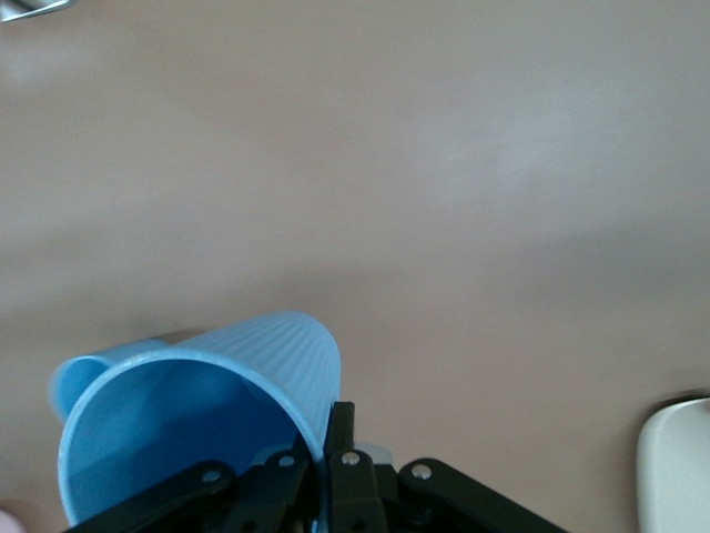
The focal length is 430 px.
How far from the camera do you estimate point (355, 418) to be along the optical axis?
50.5 cm

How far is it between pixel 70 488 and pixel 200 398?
6.6 centimetres

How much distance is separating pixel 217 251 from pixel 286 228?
0.086 meters

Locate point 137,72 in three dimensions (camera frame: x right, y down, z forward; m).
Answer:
(-0.245, -0.217, 0.472)

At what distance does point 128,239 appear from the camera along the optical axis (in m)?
0.499

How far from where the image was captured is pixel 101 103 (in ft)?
1.575

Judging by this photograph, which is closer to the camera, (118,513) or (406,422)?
(118,513)

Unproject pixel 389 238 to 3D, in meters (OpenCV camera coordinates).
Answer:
(0.035, -0.033, 0.473)

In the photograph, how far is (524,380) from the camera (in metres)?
0.480

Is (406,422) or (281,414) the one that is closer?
(281,414)

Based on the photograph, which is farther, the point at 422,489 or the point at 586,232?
the point at 586,232

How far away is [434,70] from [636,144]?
0.221m

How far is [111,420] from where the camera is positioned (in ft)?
0.476

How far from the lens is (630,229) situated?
0.447 metres

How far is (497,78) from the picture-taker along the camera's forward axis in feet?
1.443

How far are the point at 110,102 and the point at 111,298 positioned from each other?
0.738 feet

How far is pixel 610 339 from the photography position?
0.464 m

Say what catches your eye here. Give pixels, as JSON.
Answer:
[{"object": "cup wall", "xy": [222, 366]}]
